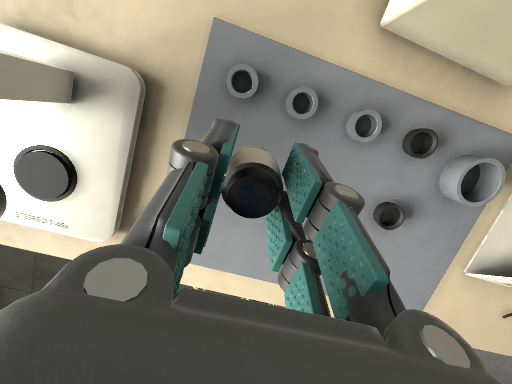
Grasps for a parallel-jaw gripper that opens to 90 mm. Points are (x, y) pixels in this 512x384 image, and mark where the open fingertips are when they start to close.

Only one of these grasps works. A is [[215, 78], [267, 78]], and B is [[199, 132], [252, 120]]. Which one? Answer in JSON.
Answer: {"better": "A", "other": "misses"}

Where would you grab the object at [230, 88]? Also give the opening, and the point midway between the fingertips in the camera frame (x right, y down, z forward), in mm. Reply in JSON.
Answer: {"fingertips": [[218, 78], [265, 87]], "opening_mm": 57, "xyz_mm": [-16, -128, 300]}

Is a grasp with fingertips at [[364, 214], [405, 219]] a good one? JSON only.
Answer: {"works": true}

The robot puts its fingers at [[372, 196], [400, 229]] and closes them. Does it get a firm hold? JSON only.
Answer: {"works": true}

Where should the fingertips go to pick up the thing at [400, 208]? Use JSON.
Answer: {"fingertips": [[372, 230], [399, 196]]}

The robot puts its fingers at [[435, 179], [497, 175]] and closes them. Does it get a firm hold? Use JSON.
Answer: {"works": true}

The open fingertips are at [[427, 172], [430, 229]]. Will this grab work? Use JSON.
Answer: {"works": false, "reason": "misses"}

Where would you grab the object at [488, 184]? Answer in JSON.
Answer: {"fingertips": [[452, 207], [482, 148]]}

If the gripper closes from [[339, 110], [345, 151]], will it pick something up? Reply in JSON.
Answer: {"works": false, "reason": "slips"}

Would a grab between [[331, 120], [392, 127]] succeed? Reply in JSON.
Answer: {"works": true}

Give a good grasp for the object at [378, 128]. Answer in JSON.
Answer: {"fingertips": [[357, 149], [366, 100]]}

